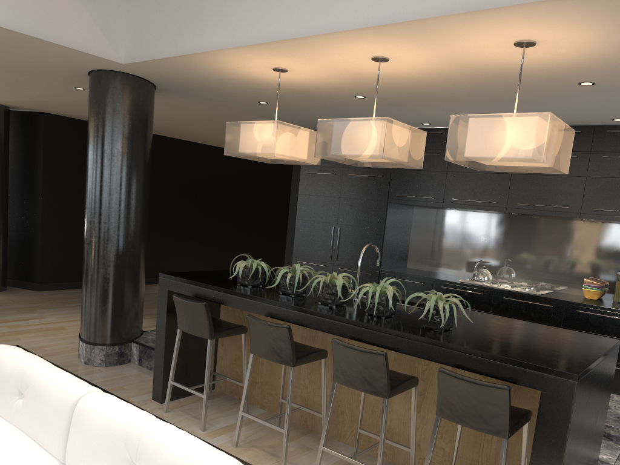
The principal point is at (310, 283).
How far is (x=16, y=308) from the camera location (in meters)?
7.14

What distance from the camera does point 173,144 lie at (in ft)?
32.5

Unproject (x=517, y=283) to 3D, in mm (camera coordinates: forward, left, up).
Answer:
(6265, -2438, 8)

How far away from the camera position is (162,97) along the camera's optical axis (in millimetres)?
5877

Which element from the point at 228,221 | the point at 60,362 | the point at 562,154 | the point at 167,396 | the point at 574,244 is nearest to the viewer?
the point at 562,154

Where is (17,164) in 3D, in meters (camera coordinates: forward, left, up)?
(8.25, 4.52, 1.83)

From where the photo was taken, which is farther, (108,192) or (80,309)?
(80,309)

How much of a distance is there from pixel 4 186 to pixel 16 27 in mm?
4789

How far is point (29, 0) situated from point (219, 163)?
23.0 feet

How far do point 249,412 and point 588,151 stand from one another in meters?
4.00

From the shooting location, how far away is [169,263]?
10268 millimetres

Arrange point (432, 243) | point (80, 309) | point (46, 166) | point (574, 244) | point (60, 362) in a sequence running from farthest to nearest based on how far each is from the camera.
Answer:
point (46, 166) > point (80, 309) > point (432, 243) > point (574, 244) > point (60, 362)

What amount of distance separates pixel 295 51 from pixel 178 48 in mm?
987

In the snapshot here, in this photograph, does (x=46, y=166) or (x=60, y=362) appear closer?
(x=60, y=362)

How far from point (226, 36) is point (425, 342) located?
2507 millimetres

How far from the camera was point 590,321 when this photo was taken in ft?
17.0

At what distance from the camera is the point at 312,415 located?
4.14 metres

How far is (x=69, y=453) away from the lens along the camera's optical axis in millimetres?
2311

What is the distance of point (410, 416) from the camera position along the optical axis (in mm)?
3612

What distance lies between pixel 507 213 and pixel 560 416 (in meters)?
3.98

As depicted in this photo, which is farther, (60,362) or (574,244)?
(574,244)

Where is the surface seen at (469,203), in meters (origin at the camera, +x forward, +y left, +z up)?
(5.87, -1.75, 0.88)

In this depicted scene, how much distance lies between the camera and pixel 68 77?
206 inches
